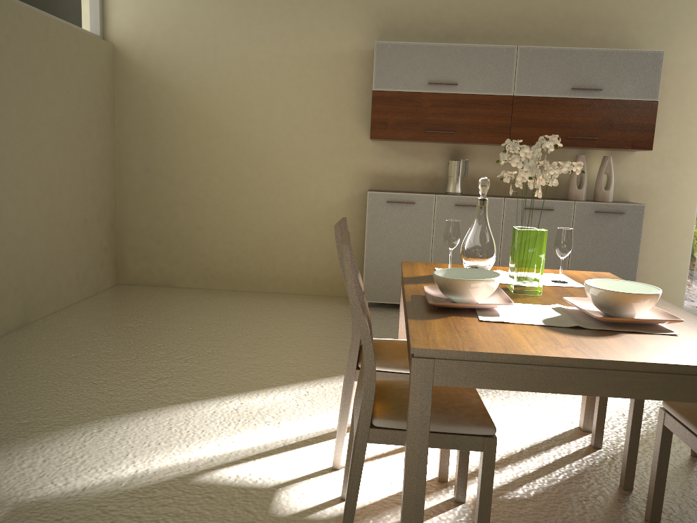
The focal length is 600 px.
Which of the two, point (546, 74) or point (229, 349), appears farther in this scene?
point (546, 74)

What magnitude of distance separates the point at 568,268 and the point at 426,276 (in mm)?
2978

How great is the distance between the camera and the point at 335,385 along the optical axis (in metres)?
3.44

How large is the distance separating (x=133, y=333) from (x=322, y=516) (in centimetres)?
256

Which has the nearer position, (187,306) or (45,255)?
(45,255)

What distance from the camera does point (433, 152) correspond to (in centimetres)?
539

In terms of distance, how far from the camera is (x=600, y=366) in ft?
5.12

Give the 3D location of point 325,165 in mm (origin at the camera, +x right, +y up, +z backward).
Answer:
(-207, 874, -5478)

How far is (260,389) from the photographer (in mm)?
3327

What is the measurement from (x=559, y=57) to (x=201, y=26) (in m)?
3.08

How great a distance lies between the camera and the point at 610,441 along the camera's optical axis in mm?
2878

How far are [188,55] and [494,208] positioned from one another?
303 cm

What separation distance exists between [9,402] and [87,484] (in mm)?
1008

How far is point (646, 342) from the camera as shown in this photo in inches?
67.7

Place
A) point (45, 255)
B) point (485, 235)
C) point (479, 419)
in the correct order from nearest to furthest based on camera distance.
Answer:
1. point (479, 419)
2. point (485, 235)
3. point (45, 255)

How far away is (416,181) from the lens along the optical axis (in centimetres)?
545

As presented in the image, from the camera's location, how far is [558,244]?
2.53m

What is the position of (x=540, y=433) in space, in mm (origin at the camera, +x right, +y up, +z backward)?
(931, -835, -2933)

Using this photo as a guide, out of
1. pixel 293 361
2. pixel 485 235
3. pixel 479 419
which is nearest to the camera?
pixel 479 419

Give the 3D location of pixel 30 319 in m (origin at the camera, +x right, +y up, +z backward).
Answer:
(-2.30, -0.42, -4.38)

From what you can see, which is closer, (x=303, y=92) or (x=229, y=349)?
(x=229, y=349)

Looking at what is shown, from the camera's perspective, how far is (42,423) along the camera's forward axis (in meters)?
2.81

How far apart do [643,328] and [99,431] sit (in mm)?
2302
